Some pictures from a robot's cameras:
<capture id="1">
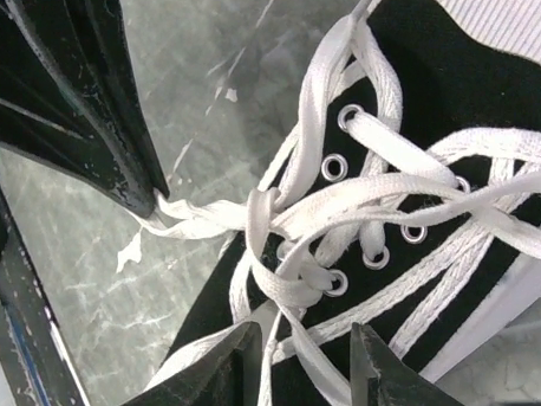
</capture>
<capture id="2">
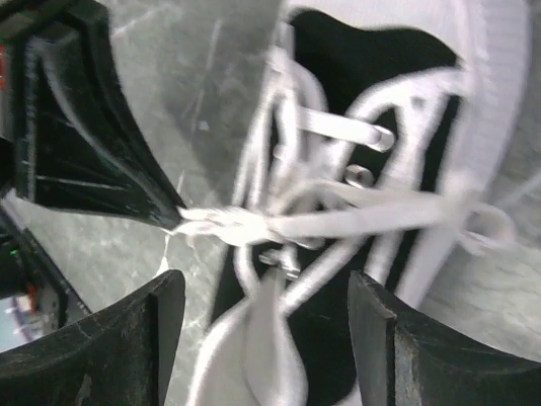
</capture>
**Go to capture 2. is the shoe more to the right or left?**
right

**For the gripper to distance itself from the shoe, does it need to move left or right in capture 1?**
left

